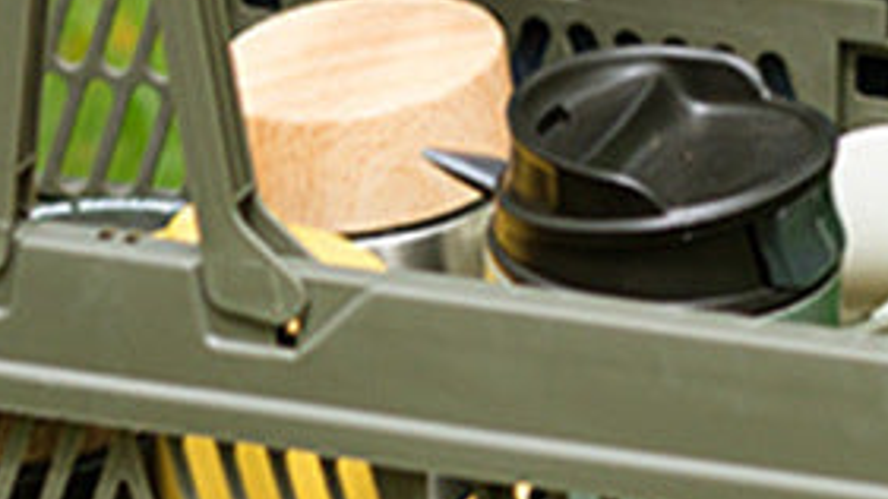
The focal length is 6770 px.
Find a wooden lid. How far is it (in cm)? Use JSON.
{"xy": [371, 105], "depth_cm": 160.3}
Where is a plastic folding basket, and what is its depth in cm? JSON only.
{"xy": [323, 487], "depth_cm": 145.3}
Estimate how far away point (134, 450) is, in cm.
144.3
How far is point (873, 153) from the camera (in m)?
1.596
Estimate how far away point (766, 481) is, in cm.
138.2
